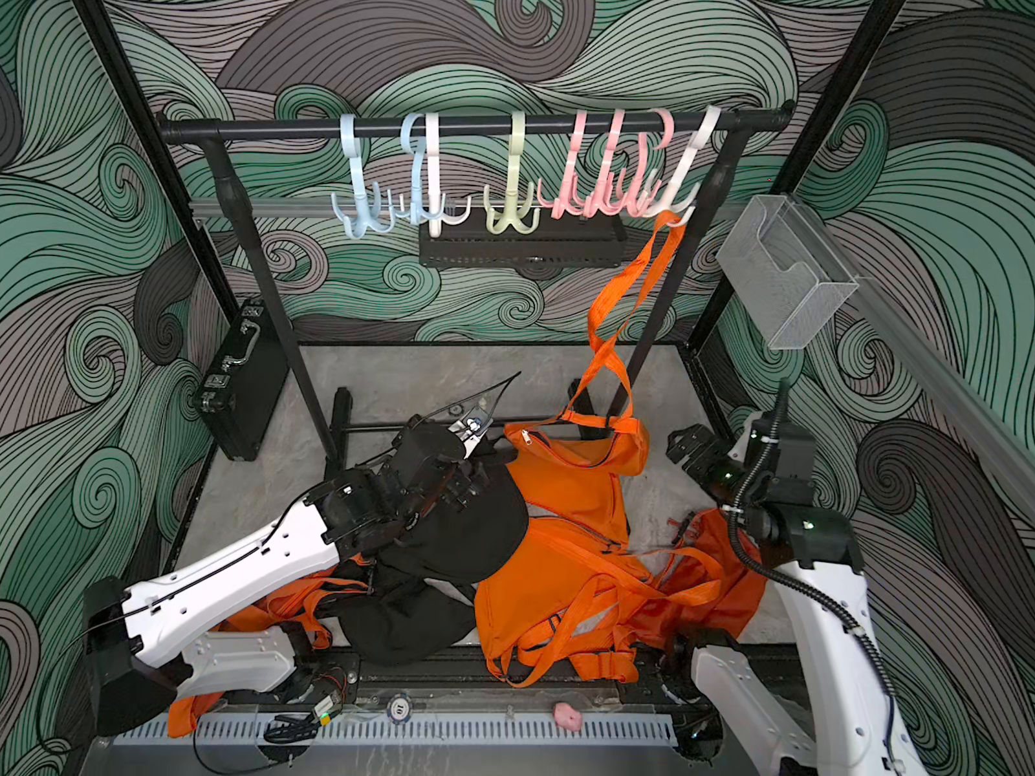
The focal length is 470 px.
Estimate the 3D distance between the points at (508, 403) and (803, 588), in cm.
72.3
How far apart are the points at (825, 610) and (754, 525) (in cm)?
9.4
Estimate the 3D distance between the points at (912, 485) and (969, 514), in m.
0.079
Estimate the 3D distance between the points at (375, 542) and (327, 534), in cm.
5.7
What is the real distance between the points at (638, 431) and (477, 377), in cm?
49.9
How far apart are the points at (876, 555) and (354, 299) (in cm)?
113.8
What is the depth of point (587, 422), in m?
0.758
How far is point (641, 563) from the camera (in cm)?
86.1
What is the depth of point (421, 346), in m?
1.241
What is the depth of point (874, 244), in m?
0.755
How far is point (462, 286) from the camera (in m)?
1.153
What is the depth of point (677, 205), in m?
0.599
